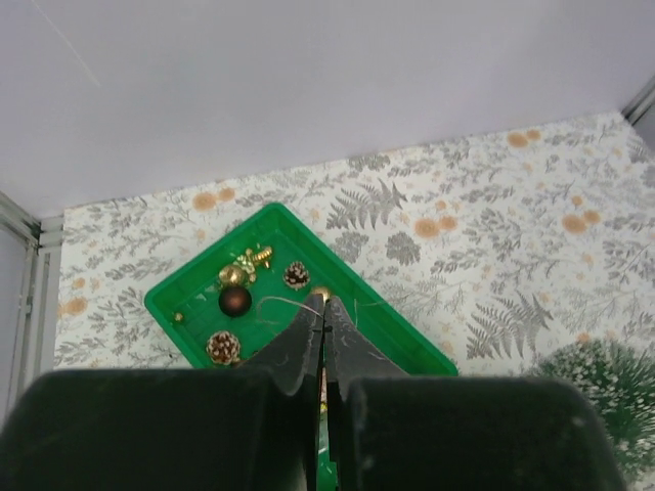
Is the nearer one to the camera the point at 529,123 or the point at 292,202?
the point at 292,202

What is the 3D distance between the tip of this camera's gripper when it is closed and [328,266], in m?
0.455

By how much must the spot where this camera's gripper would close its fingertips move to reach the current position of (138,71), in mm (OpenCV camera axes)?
(-238, -245, 350)

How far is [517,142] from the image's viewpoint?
78.3 centimetres

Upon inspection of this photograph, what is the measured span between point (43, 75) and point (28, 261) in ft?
1.114

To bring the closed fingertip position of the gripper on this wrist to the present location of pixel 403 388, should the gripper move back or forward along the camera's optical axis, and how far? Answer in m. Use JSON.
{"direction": "back", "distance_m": 0.107}

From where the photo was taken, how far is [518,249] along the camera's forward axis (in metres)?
0.669

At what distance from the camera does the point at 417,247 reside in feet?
2.184

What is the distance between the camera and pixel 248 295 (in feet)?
1.914

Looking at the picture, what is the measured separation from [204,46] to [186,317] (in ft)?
1.225

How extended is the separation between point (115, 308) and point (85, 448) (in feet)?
2.146

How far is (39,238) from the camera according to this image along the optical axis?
68.3cm

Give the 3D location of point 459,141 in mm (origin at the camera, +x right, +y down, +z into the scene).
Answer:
(255, -211, 780)

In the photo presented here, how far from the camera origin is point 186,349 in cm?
51.4

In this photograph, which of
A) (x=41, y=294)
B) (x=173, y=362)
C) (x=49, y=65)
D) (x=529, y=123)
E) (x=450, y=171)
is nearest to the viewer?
(x=49, y=65)

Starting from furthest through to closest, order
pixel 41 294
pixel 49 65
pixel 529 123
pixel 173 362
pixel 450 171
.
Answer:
pixel 529 123, pixel 450 171, pixel 41 294, pixel 173 362, pixel 49 65

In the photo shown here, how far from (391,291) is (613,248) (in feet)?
1.298

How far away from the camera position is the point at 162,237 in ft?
2.178

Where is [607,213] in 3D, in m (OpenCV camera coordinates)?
(0.499, -0.064, 0.707)

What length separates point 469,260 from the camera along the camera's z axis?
65.6cm

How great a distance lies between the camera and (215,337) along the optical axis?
54.4 cm

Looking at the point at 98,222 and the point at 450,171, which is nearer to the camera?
the point at 98,222

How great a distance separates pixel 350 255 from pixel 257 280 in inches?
6.12

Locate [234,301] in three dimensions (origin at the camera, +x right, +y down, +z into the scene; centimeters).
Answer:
(-13.3, 7.4, 56.7)

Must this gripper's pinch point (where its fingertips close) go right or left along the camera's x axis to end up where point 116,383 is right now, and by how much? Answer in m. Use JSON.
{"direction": "left", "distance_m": 0.016}

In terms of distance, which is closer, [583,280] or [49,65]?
[49,65]

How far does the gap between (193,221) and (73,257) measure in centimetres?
19.9
